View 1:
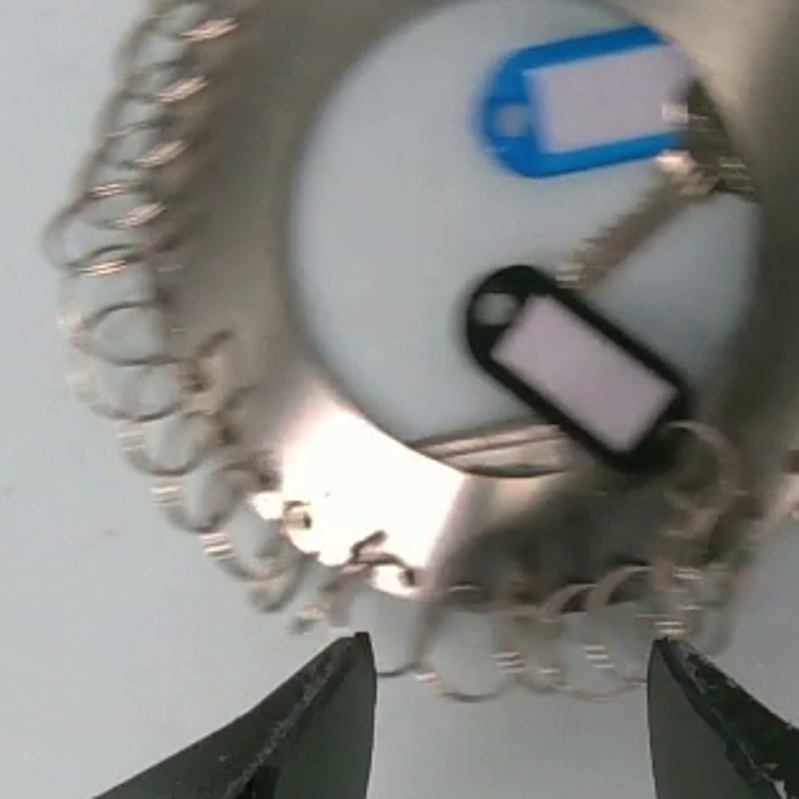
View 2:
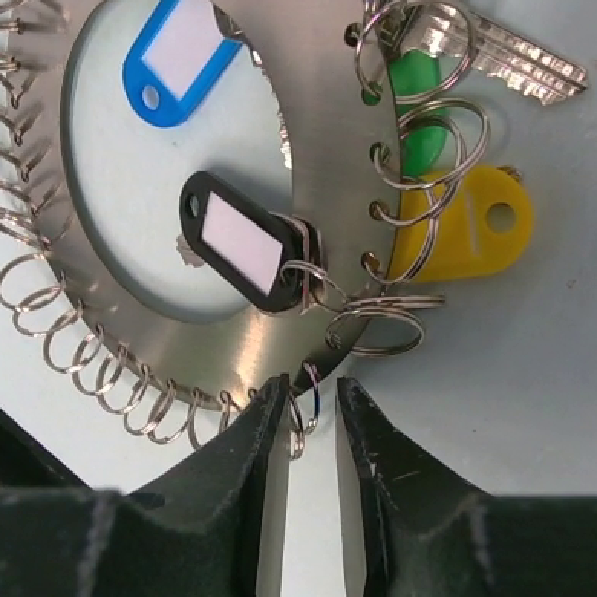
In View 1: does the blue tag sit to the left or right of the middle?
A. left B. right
B
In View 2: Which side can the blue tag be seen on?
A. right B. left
B
